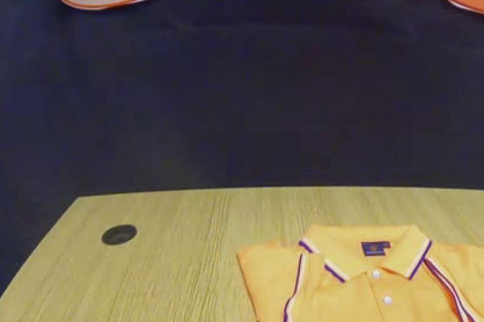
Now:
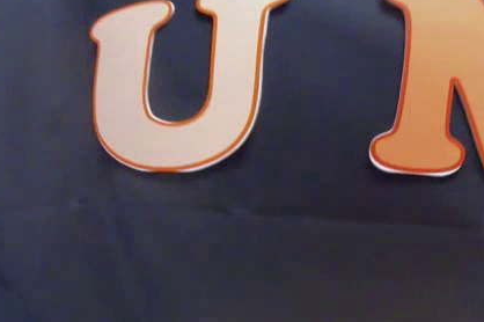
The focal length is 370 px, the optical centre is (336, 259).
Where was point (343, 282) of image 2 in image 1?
[274, 82]
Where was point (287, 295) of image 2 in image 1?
[225, 98]
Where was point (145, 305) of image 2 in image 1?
[98, 126]
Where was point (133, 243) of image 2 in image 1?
[89, 72]
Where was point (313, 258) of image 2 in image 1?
[247, 63]
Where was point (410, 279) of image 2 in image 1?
[335, 80]
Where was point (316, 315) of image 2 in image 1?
[251, 114]
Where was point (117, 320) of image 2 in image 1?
[73, 147]
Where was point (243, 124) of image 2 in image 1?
out of view
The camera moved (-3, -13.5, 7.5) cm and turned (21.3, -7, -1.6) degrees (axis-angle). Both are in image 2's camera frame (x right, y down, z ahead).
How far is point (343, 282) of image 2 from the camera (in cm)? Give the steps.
Match in image 1: (274, 82)
Lens distortion: too large to triangulate
Estimated depth ~ 49.5 cm
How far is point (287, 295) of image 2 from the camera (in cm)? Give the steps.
Match in image 1: (225, 98)
Lens distortion: too large to triangulate
Estimated depth ~ 50.0 cm
